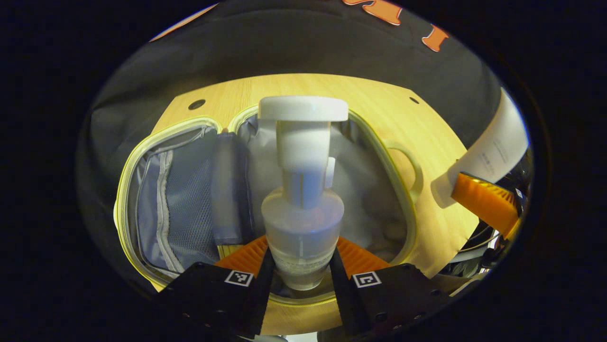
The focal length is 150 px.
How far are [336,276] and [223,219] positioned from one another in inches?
4.53

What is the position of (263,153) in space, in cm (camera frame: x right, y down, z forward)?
(-6.6, -3.7, 24.4)

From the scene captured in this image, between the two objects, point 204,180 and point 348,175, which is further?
point 348,175

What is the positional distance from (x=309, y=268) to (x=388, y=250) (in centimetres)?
13.6

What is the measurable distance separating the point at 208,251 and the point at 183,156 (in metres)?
0.17

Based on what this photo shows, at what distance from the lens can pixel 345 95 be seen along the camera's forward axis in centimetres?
39.2

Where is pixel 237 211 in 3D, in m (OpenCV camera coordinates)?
(-0.066, 0.044, 0.141)

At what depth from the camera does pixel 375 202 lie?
195mm

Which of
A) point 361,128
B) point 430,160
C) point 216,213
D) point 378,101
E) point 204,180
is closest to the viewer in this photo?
point 216,213

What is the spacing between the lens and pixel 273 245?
0.09 meters

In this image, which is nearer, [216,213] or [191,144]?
[216,213]

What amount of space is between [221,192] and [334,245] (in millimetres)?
124

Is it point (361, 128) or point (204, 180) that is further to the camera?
point (361, 128)

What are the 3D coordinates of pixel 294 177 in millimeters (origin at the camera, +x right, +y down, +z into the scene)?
(-4, 2, 76)

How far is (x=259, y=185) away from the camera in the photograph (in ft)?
0.69

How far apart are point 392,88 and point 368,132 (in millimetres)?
546

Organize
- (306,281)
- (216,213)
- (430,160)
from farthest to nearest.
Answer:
(430,160)
(216,213)
(306,281)

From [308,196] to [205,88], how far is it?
0.56 metres

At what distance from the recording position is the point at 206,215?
153 millimetres

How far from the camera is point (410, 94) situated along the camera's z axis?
50.3cm

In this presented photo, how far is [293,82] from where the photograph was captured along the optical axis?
40.4 centimetres

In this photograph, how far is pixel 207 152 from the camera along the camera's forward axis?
0.635ft

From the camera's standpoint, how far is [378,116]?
0.35 metres
